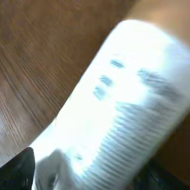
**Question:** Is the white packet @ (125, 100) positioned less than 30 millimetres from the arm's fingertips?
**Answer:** No

